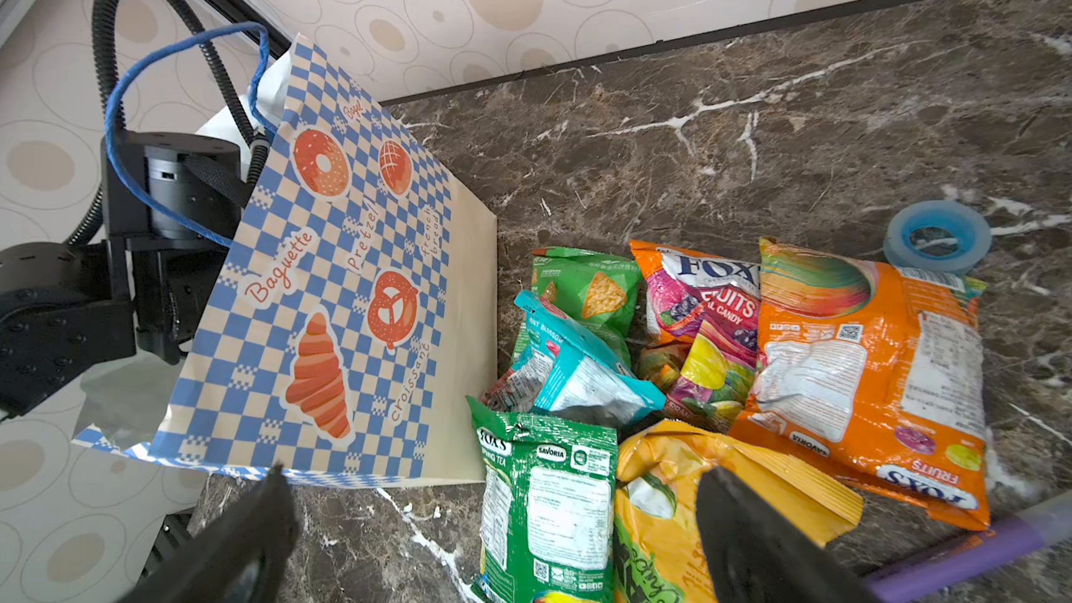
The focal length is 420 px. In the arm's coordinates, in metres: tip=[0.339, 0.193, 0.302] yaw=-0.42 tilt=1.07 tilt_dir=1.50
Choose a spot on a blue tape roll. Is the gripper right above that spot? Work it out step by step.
Blue tape roll: pixel (937, 238)
Going straight down, the gripper lands at: (699, 497)
Gap right in the picture ≈ 0.187 m
Gap up in the picture ≈ 0.145 m
Picture right, in the arm's axes = (cos(yaw), sin(yaw)) = (cos(-0.42), sin(-0.42)) = (0.913, -0.408)
Picture up, in the arm's axes = (-sin(yaw), cos(yaw)) = (0.408, 0.913)
Move = gap right × picture right + gap up × picture up = 0.187 × (0.913, -0.408) + 0.145 × (0.408, 0.913) = (0.230, 0.056) m
Goal = tip + move = (0.339, 0.193) + (0.230, 0.056) = (0.569, 0.249) m
Length of the move = √(0.230² + 0.056²) = 0.237 m
Lined up (within 0.02 m)? 0.237 ≥ 0.02, so no
